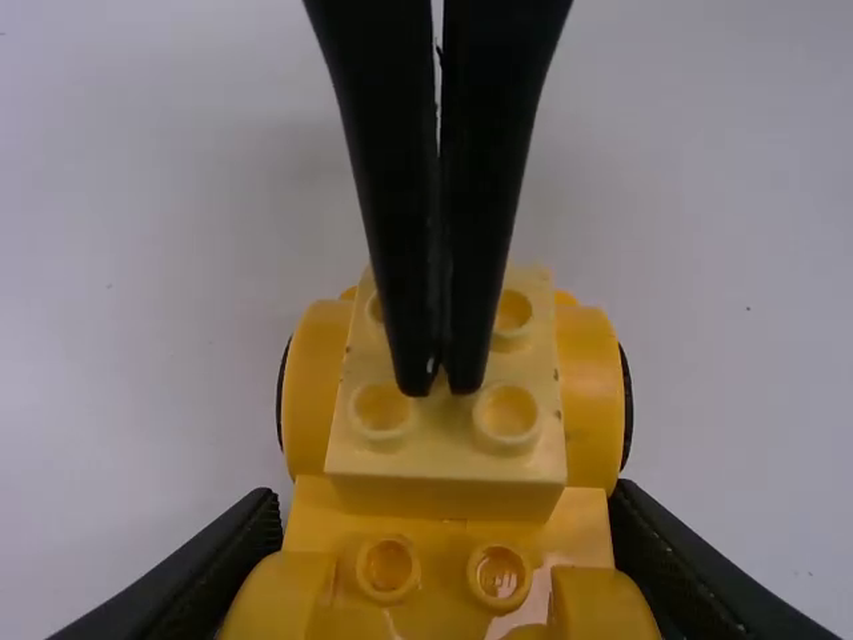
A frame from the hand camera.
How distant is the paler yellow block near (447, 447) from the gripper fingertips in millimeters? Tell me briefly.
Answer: roughly 32 millimeters
